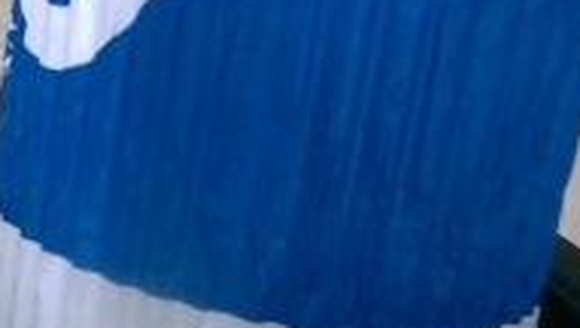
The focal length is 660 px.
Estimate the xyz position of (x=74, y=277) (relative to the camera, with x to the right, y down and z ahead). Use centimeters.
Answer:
(-1.9, 1.0, 5.7)

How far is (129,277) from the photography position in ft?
0.18

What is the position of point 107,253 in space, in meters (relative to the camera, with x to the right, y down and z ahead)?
(-0.016, 0.008, 0.056)

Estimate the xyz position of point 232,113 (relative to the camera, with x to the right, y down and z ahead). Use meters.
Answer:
(-0.005, -0.004, 0.053)

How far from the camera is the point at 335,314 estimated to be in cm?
5.8

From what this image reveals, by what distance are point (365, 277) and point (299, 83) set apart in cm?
1.8

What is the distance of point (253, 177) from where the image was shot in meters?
0.05

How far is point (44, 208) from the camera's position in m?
0.06

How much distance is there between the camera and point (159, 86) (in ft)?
0.17

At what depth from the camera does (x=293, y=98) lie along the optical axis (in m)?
0.05

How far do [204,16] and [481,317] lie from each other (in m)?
0.04

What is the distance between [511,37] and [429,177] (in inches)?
0.50

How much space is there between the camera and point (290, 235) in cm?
5.6

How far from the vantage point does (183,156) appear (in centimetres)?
5.4

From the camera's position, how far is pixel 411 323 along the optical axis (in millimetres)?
61
